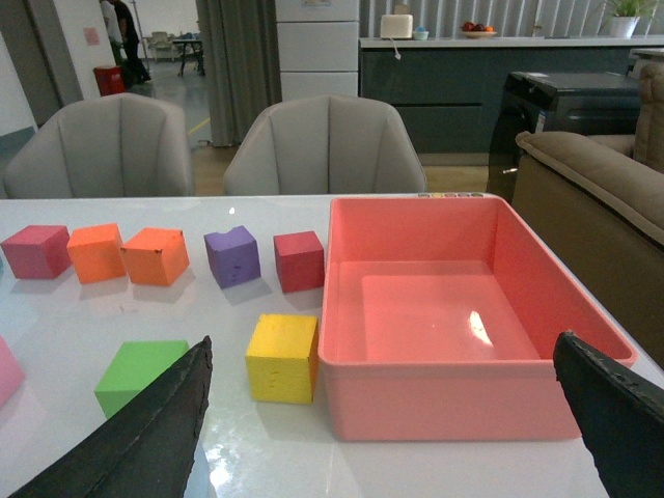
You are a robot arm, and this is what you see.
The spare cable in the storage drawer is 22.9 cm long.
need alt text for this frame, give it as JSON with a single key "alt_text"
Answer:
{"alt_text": "Colored cubes and a pinkish-red bin on a white table, with dark gripper fingers in the foreground and chairs behind."}
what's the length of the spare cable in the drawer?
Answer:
The spare cable is 22.9 cm long.
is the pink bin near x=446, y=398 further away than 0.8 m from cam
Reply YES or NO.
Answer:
NO
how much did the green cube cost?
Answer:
The photo doesn't show what the green cube cost, so I can't tell.
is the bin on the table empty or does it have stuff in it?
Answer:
The bin looks empty.
